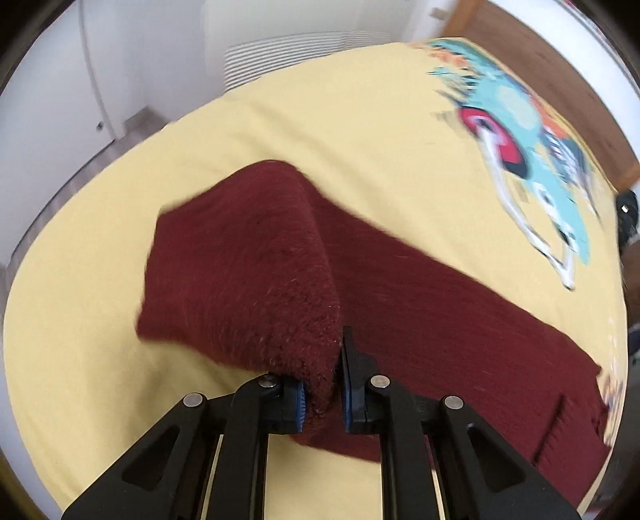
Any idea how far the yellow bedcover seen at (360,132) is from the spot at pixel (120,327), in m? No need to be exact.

approx 0.32 metres

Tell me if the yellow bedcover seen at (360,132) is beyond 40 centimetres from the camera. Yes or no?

no

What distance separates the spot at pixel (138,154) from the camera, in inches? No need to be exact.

About 8 inches.

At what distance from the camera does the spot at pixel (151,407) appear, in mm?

Around 128 millimetres.

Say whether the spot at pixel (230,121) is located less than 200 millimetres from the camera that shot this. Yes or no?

no

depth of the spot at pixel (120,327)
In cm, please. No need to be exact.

Roughly 14 centimetres from the viewpoint.

